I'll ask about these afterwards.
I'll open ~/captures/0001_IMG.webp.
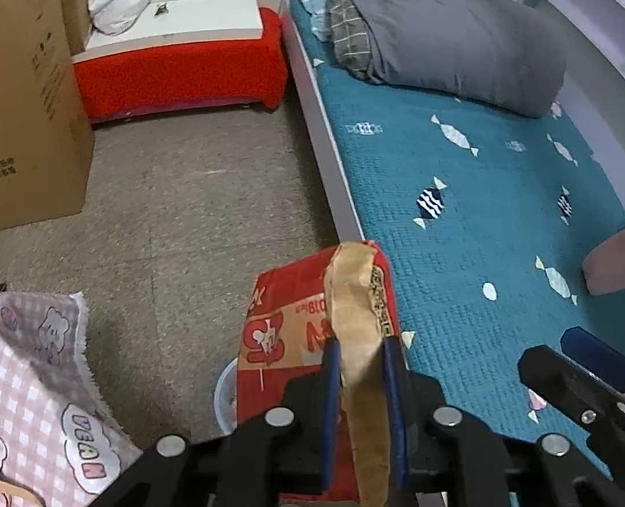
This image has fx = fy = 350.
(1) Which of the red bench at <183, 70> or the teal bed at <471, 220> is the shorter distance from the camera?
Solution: The teal bed.
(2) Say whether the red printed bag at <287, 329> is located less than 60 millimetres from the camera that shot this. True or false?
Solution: False.
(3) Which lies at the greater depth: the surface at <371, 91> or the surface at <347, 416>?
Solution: The surface at <371, 91>.
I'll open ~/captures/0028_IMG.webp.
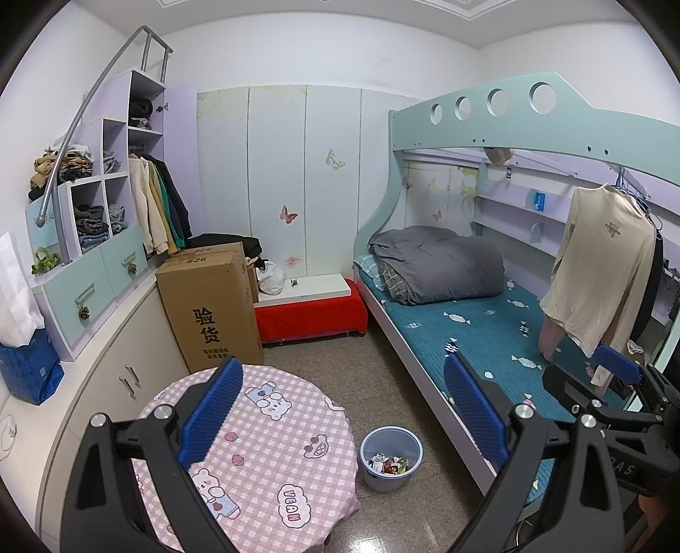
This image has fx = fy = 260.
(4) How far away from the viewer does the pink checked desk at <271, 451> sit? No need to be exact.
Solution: 462 millimetres.
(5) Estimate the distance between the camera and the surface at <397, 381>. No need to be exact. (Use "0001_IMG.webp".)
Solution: 91 millimetres.
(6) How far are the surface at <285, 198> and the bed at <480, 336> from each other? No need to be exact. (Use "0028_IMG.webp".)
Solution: 1545 millimetres.
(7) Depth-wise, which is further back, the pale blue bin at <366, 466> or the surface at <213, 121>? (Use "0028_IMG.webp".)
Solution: The surface at <213, 121>.
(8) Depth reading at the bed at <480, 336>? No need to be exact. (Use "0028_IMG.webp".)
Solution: 1245 millimetres.
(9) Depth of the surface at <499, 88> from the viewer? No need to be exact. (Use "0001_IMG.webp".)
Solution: 952 millimetres.
